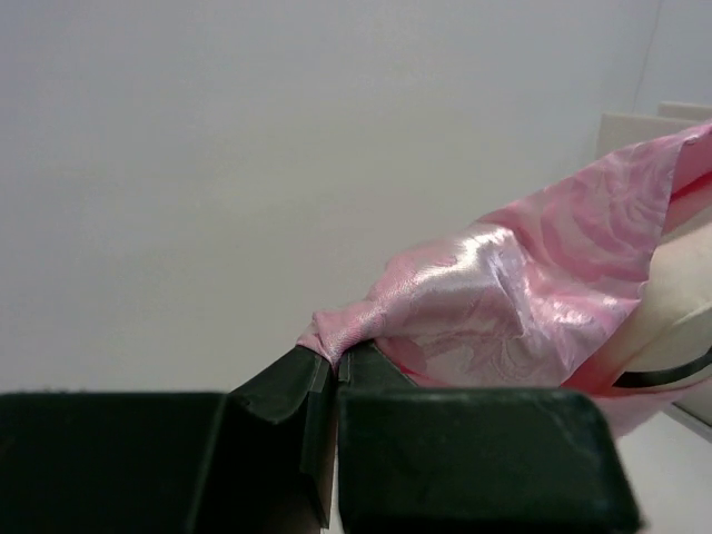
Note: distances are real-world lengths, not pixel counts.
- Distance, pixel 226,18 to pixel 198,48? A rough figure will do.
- roughly 5 centimeters
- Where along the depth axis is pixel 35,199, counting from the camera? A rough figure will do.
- That's 49 centimeters.
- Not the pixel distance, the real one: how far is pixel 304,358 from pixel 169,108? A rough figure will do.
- Roughly 52 centimeters in a straight line.
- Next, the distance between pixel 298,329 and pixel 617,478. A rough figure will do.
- That's roughly 68 centimeters.
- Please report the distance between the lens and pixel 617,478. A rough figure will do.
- 3 centimeters.
